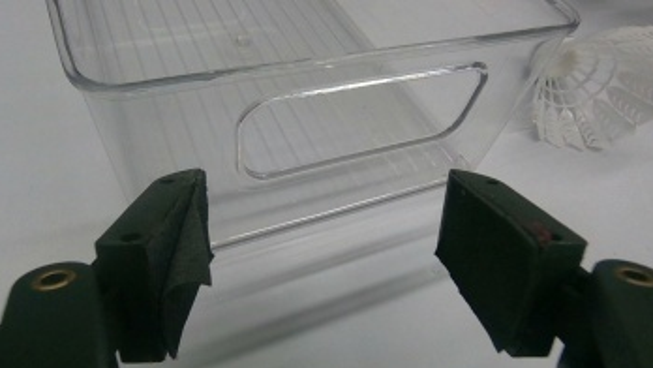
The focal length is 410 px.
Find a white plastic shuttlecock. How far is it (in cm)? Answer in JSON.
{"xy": [610, 74], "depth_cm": 22.0}
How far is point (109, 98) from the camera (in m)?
0.087
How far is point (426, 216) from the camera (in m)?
0.184
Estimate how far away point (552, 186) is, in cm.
20.4
